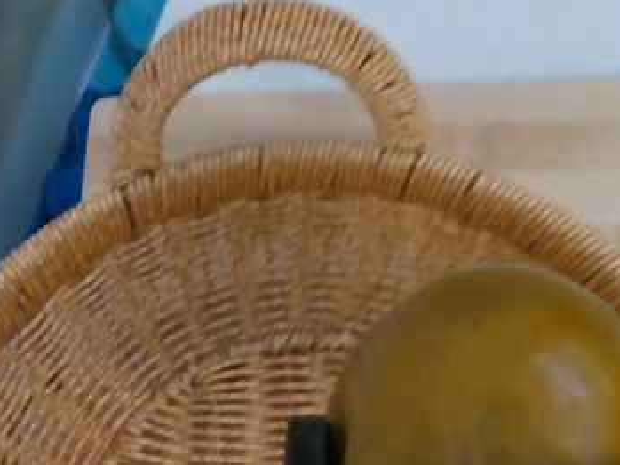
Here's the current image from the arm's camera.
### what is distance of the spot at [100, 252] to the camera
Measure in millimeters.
373 mm.

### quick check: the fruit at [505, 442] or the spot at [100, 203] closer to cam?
The fruit at [505, 442].

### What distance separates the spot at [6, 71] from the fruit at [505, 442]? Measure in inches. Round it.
28 in.

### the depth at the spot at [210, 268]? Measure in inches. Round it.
16 in.

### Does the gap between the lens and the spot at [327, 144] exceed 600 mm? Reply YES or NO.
NO.

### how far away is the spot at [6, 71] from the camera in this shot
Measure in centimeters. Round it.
79 cm.

